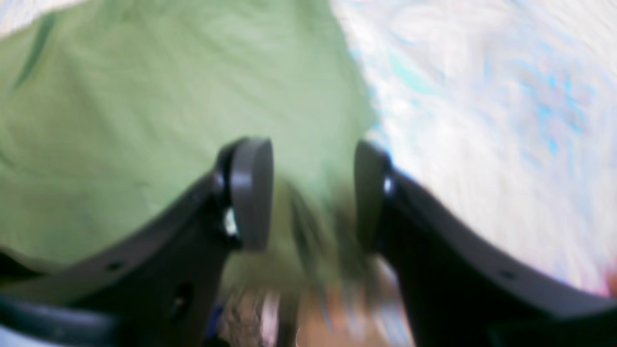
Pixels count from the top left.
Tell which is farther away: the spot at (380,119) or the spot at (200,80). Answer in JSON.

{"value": "spot at (200,80)"}

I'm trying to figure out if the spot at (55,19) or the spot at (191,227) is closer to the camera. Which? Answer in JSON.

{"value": "spot at (191,227)"}

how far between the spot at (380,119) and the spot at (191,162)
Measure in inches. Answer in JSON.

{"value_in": 7.5}

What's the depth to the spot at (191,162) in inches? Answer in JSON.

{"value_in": 10.7}

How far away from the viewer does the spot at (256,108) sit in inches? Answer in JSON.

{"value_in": 10.1}

